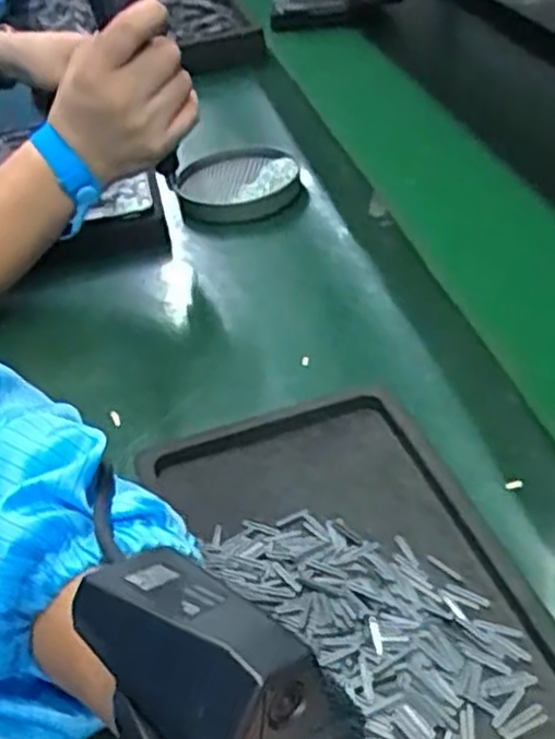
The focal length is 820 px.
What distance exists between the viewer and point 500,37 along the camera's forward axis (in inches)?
43.67

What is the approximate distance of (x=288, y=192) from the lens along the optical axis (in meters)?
0.73

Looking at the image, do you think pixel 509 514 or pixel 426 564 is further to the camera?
pixel 509 514

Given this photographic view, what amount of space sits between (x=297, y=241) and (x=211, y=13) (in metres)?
0.61

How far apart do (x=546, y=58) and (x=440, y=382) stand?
654mm

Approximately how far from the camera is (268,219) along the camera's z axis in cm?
70.0

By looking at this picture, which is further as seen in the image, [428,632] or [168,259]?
[168,259]

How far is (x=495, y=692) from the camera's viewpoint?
0.33m

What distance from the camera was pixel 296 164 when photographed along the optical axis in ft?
2.46

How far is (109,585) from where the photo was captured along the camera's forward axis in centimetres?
20.4

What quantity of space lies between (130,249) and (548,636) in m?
0.47

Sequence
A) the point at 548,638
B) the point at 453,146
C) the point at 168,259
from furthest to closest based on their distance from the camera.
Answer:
the point at 453,146 > the point at 168,259 > the point at 548,638

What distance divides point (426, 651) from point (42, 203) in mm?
456

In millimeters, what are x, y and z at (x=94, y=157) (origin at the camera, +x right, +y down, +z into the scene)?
(-144, -165, 648)

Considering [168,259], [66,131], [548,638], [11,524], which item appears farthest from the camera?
[168,259]

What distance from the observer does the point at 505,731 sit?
31.7 cm

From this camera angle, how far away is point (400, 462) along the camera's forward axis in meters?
0.45

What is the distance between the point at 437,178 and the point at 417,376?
0.43 meters

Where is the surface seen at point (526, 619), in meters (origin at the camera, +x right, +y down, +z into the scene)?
(0.109, 0.110, 0.354)

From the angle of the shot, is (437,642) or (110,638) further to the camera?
(437,642)

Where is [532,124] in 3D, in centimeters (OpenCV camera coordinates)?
(32.6, -31.1, 106.4)

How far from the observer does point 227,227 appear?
0.71m

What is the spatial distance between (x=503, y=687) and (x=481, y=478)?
13.7 centimetres
